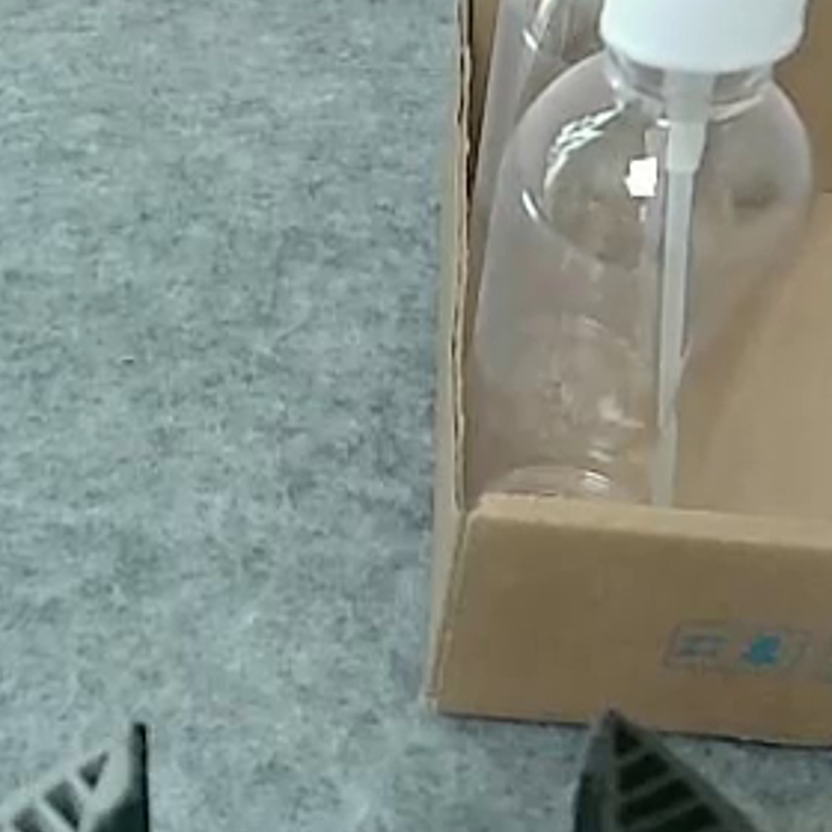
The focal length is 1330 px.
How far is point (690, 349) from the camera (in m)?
0.20
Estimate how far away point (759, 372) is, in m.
0.29
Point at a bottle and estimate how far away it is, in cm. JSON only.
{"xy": [661, 176], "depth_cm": 17.4}
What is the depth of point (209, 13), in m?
0.38
